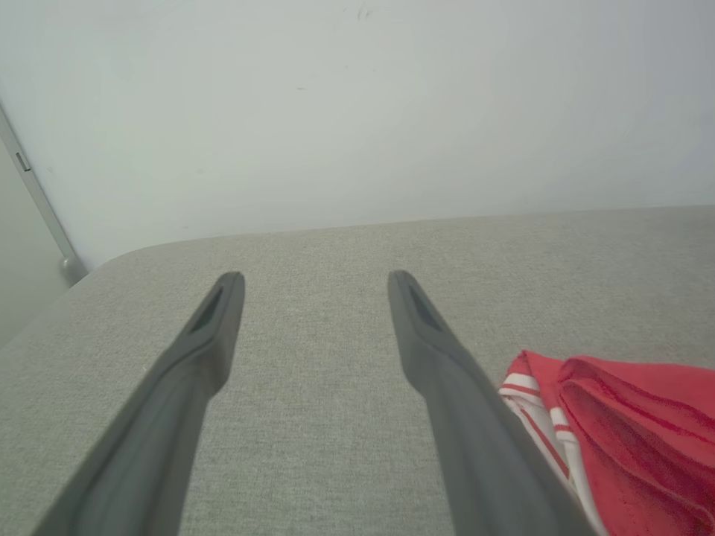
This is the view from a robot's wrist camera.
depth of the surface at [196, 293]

About 14.4 in

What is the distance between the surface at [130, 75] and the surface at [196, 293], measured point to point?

About 18.1 in

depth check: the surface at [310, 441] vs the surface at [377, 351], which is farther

The surface at [377, 351]

